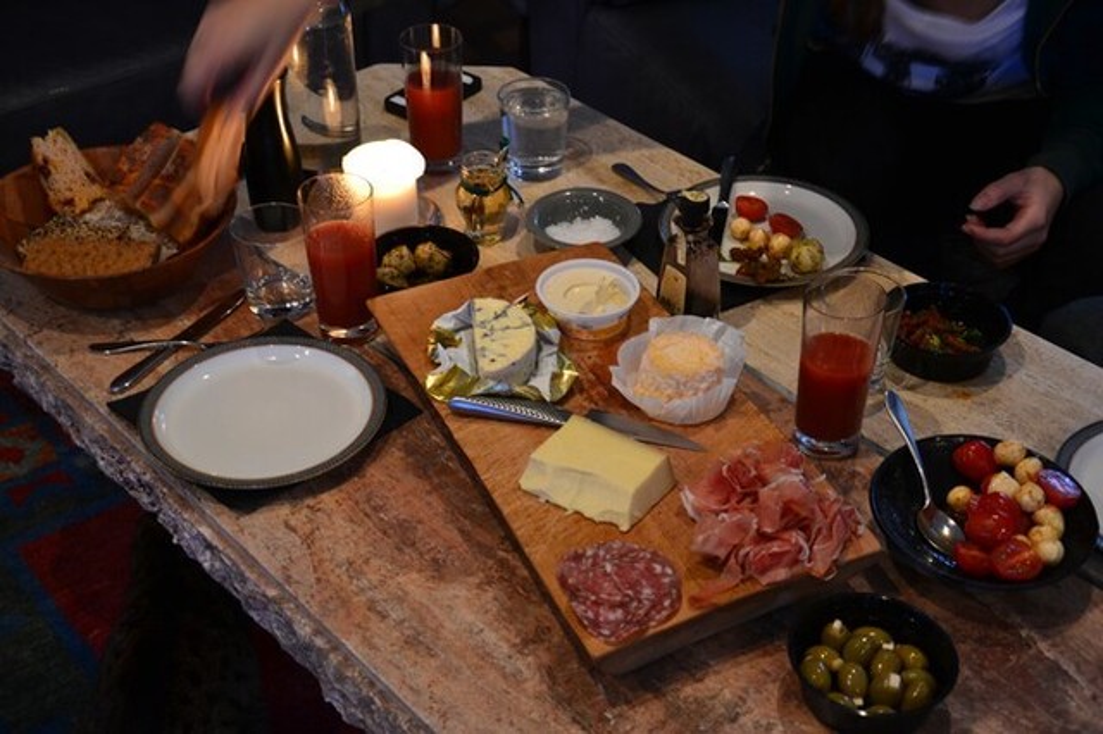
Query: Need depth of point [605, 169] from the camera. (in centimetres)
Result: 182.0 centimetres
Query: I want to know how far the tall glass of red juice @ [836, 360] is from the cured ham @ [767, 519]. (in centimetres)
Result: 16.6 centimetres
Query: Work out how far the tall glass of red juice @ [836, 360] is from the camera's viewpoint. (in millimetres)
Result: 1364 millimetres
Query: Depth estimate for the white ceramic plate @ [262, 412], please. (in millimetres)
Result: 1433 millimetres
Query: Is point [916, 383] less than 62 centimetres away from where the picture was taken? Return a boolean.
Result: False
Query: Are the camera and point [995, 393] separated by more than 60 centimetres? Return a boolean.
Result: True
